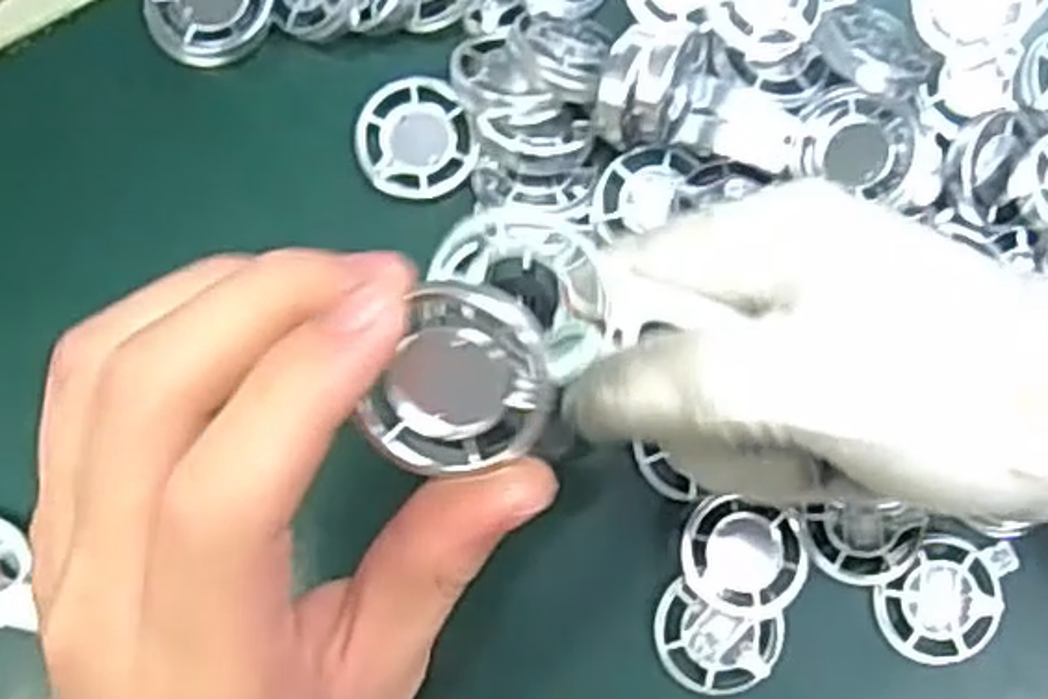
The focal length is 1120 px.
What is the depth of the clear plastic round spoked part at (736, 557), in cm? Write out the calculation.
Endpoints: (678, 560), (809, 561)
Real size ≈ 4.1 cm
Apparent size = sqrt((809 - 678)^2 + (561 - 560)^2) = 131 px
Distance = focal length * real size / apparent size = 1120 * 4.1 / 131 = 35.1 cm
